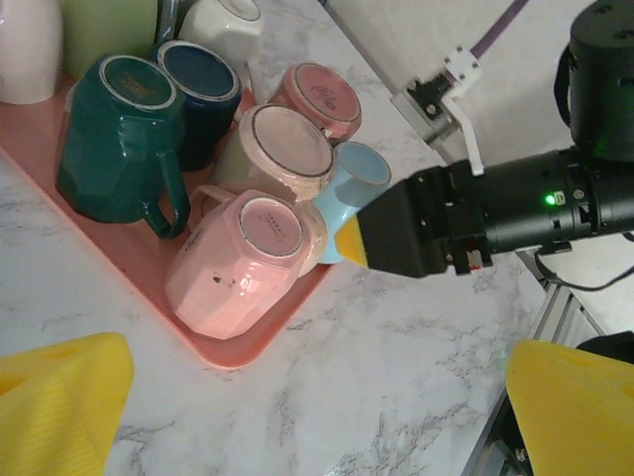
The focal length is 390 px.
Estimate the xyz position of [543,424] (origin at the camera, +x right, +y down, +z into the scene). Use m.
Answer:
(0.047, 0.039, 0.080)

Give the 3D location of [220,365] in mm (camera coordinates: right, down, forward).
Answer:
(-72, 98, 294)

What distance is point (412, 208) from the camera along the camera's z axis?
0.230 meters

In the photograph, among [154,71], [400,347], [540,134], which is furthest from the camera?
[540,134]

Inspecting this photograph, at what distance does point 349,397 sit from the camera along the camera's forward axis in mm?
352

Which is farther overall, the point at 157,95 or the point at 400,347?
the point at 400,347

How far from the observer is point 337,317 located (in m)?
0.390

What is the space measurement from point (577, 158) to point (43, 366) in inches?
9.93

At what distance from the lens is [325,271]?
15.86 inches

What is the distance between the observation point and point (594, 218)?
20.9 cm

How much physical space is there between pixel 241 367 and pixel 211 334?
1.67 inches

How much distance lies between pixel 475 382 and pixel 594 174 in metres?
0.321

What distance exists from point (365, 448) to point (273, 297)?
0.179 m

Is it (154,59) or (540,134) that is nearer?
(154,59)

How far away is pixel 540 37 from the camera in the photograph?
0.606m

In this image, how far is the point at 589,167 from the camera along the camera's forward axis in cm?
20.7

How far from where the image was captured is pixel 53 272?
27.4 centimetres
